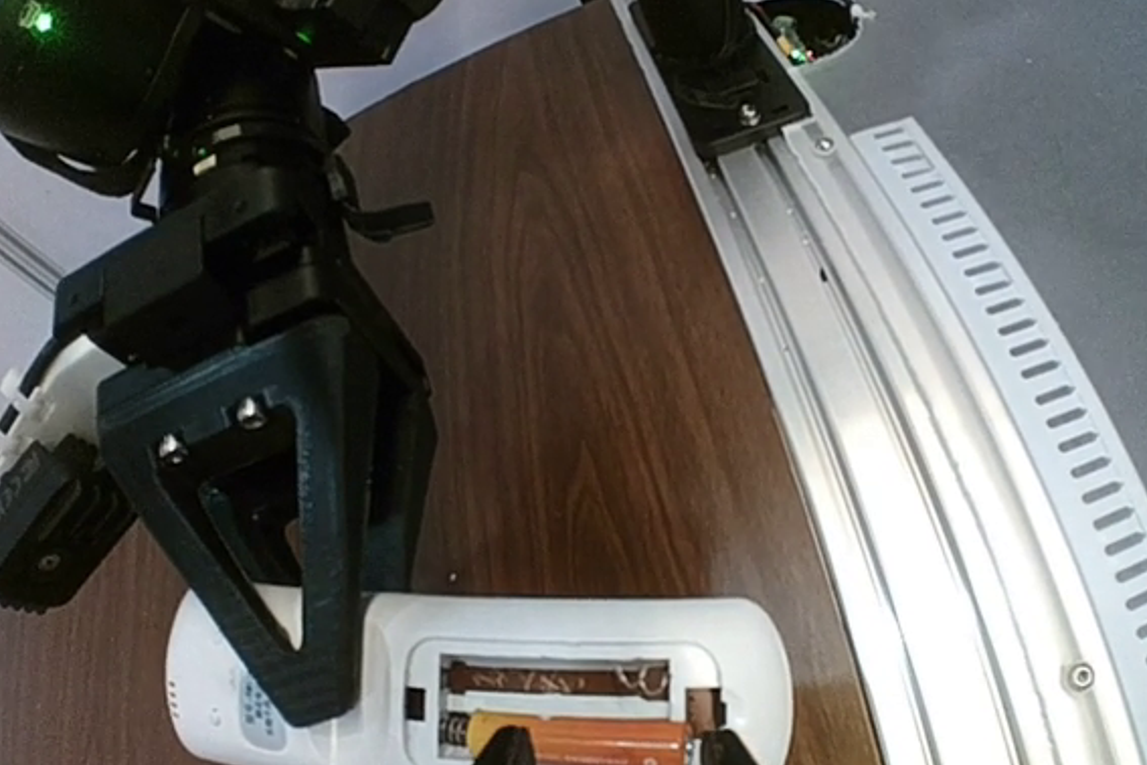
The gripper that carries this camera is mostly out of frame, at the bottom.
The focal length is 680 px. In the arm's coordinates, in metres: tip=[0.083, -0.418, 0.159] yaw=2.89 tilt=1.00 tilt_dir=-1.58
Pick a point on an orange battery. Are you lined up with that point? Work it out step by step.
Orange battery: pixel (591, 739)
Where the gripper would land if lowered vertically: (653, 759)
Offset right in the image ≈ -0.011 m
Offset up in the image ≈ 0.003 m
Image right, in the arm's axes = (cos(yaw), sin(yaw)) = (cos(2.89), sin(2.89)) = (-0.969, 0.249)
Image up, in the arm's axes = (-sin(yaw), cos(yaw)) = (-0.249, -0.969)
Move = offset right × image right + offset up × image up = -0.011 × (-0.969, 0.249) + 0.003 × (-0.249, -0.969) = (0.010, -0.006) m
Target = tip + move = (0.083, -0.418) + (0.010, -0.006) = (0.093, -0.424) m
Distance to move = √(0.010² + (-0.006)²) = 0.012 m
Lined up (within 0.02 m)? 0.012 < 0.02, so yes
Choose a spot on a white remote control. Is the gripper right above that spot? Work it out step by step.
White remote control: pixel (749, 652)
Where the gripper would land if lowered vertically: (653, 759)
Offset right in the image ≈ 0.016 m
Offset up in the image ≈ 0.020 m
Image right, in the arm's axes = (cos(yaw), sin(yaw)) = (cos(2.89), sin(2.89)) = (-0.969, 0.249)
Image up, in the arm's axes = (-sin(yaw), cos(yaw)) = (-0.249, -0.969)
Move = offset right × image right + offset up × image up = 0.016 × (-0.969, 0.249) + 0.020 × (-0.249, -0.969) = (-0.020, -0.015) m
Target = tip + move = (0.083, -0.418) + (-0.020, -0.015) = (0.063, -0.433) m
Distance to move = √((-0.020)² + (-0.015)²) = 0.025 m
Lined up (within 0.02 m)? 0.025 ≥ 0.02, so no
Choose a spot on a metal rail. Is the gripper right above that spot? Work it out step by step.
Metal rail: pixel (834, 304)
Where the gripper would land if lowered vertically: (653, 759)
Offset right in the image ≈ 0.049 m
Offset up in the image ≈ 0.184 m
Image right, in the arm's axes = (cos(yaw), sin(yaw)) = (cos(2.89), sin(2.89)) = (-0.969, 0.249)
Image up, in the arm's axes = (-sin(yaw), cos(yaw)) = (-0.249, -0.969)
Move = offset right × image right + offset up × image up = 0.049 × (-0.969, 0.249) + 0.184 × (-0.249, -0.969) = (-0.093, -0.166) m
Target = tip + move = (0.083, -0.418) + (-0.093, -0.166) = (-0.010, -0.584) m
Distance to move = √((-0.093)² + (-0.166)²) = 0.190 m
Lined up (within 0.02 m)? 0.190 ≥ 0.02, so no
